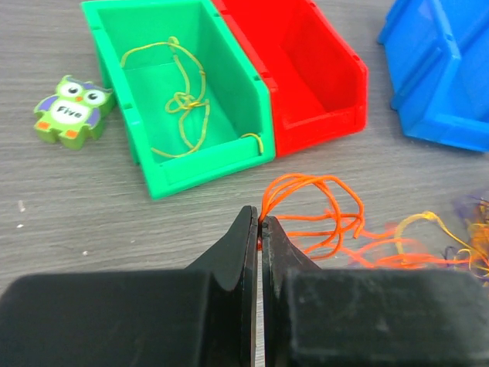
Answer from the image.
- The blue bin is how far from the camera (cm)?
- roughly 47.0 cm
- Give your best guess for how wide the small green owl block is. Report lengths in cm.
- roughly 5.8 cm
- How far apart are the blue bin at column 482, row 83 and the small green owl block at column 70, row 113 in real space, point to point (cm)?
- roughly 52.0 cm
